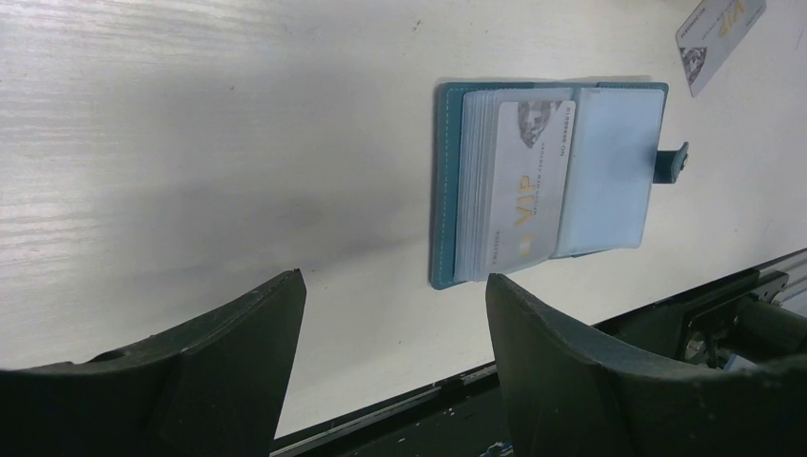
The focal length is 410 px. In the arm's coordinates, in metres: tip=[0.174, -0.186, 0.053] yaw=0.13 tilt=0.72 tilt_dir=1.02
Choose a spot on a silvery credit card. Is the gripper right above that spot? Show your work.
Silvery credit card: pixel (536, 123)
Where the gripper would land: (349, 237)
Gap right in the picture ~ 0.092 m
Gap up in the picture ~ 0.048 m
Picture right, in the arm's axes = (cos(yaw), sin(yaw)) = (cos(0.13), sin(0.13)) = (0.992, 0.130)
Picture up, in the arm's axes = (-sin(yaw), cos(yaw)) = (-0.130, 0.992)
Move = gap right * picture right + gap up * picture up = 0.092 * (0.992, 0.130) + 0.048 * (-0.130, 0.992) = (0.085, 0.060) m
New position = tip + move = (0.174, -0.186) + (0.085, 0.060) = (0.259, -0.126) m
Distance to move = sqrt(0.085**2 + 0.060**2) = 0.104 m
Lined up (within 0.02 m)? 0.104 >= 0.02, so no
